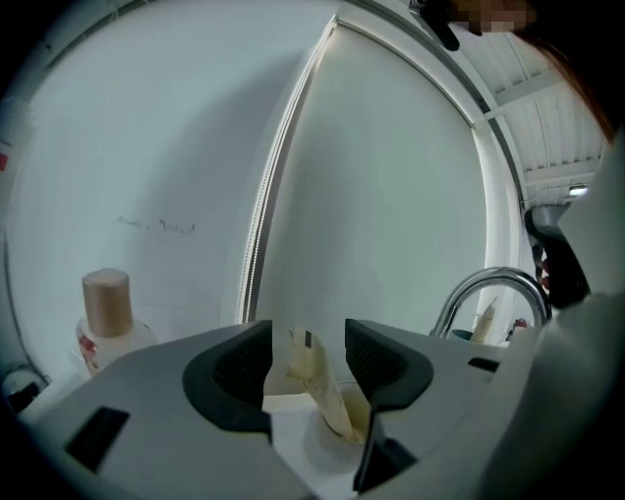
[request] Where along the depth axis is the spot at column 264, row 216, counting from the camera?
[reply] 0.318 m
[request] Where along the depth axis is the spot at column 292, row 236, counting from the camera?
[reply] 0.343 m
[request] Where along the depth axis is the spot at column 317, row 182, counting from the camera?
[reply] 0.356 m
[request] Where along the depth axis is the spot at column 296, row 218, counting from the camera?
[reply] 0.344 m
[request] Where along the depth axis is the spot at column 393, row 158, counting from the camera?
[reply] 0.426 m
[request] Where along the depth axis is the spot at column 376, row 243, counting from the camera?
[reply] 0.411 m
